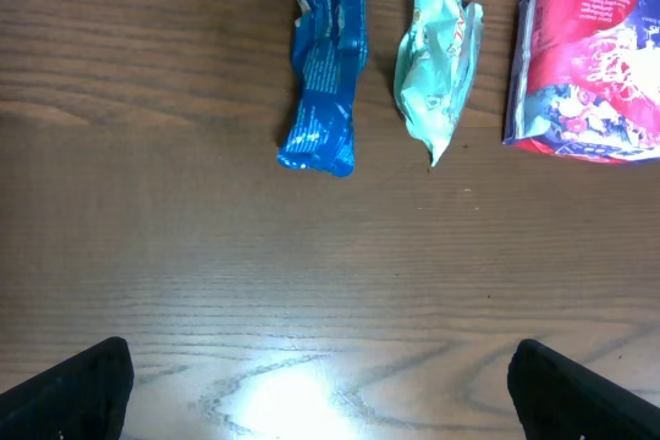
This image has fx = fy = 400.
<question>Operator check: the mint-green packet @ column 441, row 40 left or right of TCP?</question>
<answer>Right</answer>
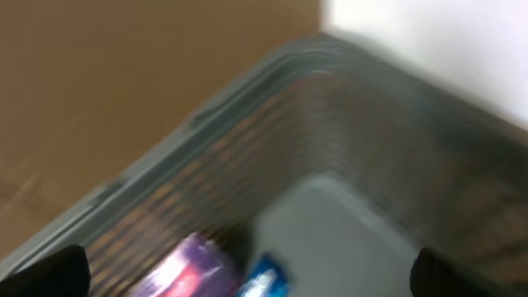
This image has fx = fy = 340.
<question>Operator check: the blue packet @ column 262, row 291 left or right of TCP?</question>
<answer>Right</answer>
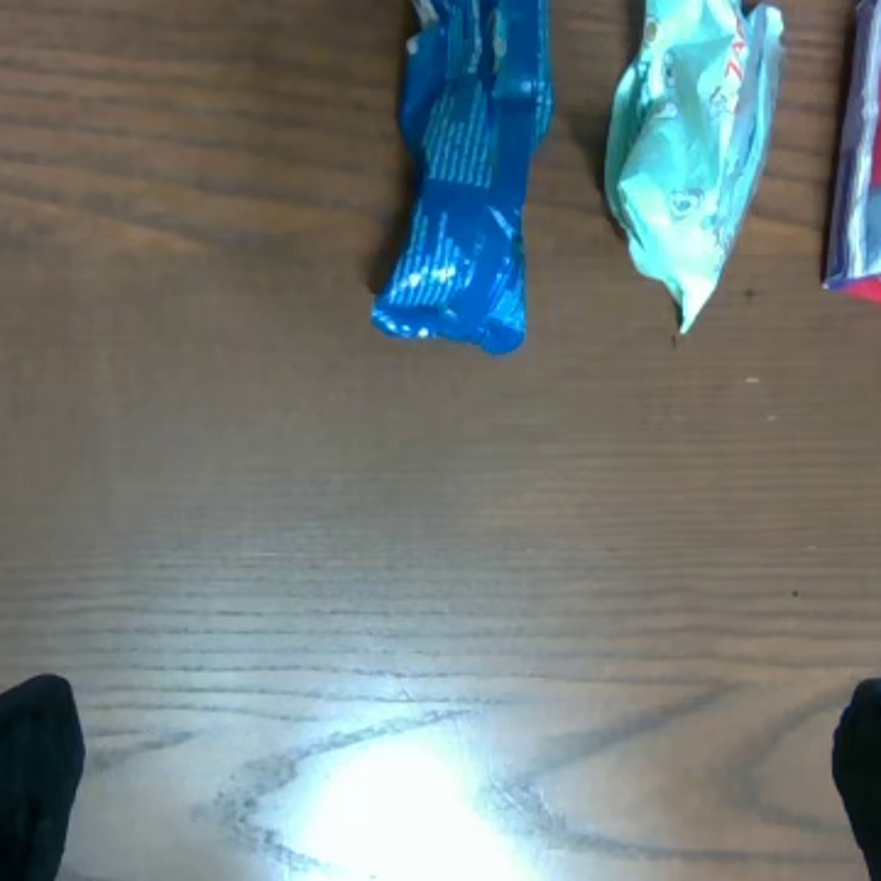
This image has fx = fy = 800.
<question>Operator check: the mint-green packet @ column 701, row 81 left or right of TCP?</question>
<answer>Right</answer>
